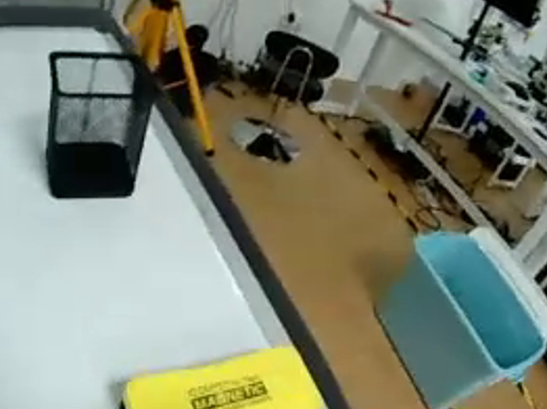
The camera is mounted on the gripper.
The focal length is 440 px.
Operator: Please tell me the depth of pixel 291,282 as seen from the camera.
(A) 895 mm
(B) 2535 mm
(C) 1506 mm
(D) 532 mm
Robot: C
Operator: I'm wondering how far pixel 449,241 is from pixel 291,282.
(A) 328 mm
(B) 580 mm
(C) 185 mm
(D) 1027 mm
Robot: B
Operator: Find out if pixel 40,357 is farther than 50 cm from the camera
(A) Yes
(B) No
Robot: B
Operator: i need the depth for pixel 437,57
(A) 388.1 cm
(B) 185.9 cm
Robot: B
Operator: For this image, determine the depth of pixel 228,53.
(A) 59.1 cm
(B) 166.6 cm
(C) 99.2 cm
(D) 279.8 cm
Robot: D
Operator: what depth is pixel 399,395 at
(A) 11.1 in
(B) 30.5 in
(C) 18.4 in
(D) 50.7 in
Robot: D
